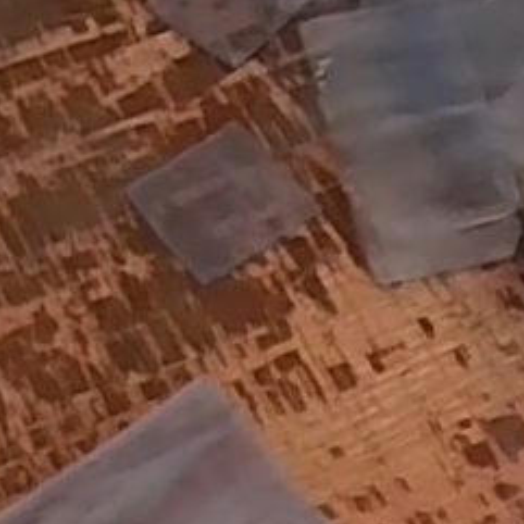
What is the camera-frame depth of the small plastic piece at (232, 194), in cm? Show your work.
Opposite edges: (162, 243), (283, 164)
Physical size across the line of sight ~ 4.7 cm
Size in the image = sqrt((283 - 162)**2 + (243 - 164)**2) = 145 px
Focal length ~ 1220 px
Distance = focal length * physical size / size in the image = 1220 * 4.7 / 145 = 39.5 cm
